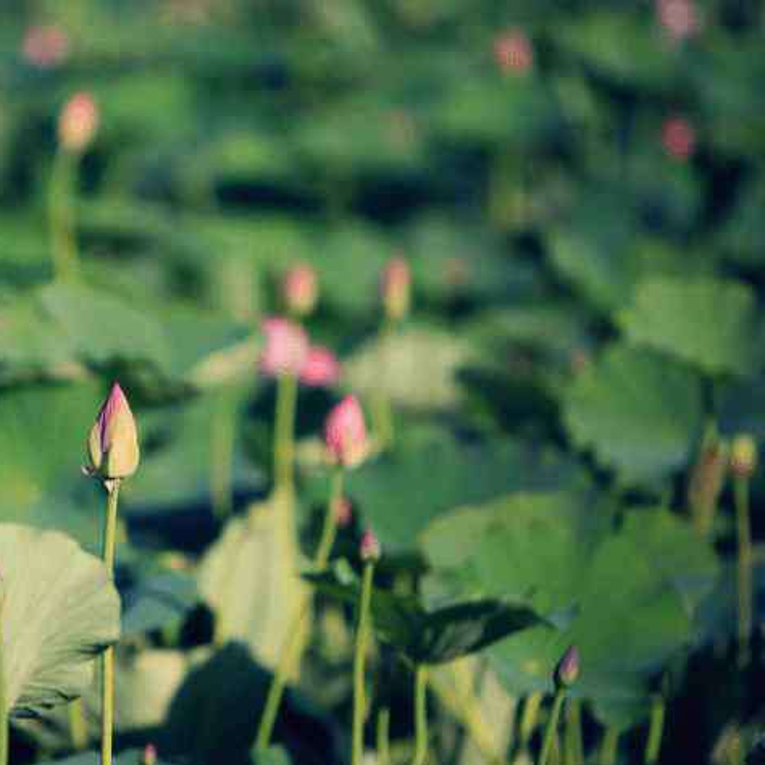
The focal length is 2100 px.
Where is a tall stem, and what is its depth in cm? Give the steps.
Pixel: (299, 618)
Edges: (260, 748), (341, 467)
Size in the image = sqrt((341 - 260)^2 + (748 - 467)^2) = 292 px
Real size ≈ 33.3 cm
Depth = focal length * real size / size in the image = 2100 * 33.3 / 292 = 239.5 cm
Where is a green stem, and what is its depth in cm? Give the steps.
Pixel: (744, 572)
Edges: (743, 476), (744, 668)
Size in the image = sqrt((744 - 743)^2 + (668 - 476)^2) = 192 px
Real size ≈ 24.1 cm
Depth = focal length * real size / size in the image = 2100 * 24.1 / 192 = 263.6 cm
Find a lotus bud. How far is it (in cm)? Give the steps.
Pixel: (113, 439)
Edges: (108, 480), (118, 384)
Size in the image = sqrt((118 - 108)^2 + (480 - 384)^2) = 97 px
Real size ≈ 9.3 cm
Depth = focal length * real size / size in the image = 2100 * 9.3 / 97 = 201.3 cm
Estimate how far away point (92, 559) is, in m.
2.046
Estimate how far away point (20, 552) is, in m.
2.054
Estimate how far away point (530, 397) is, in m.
3.024
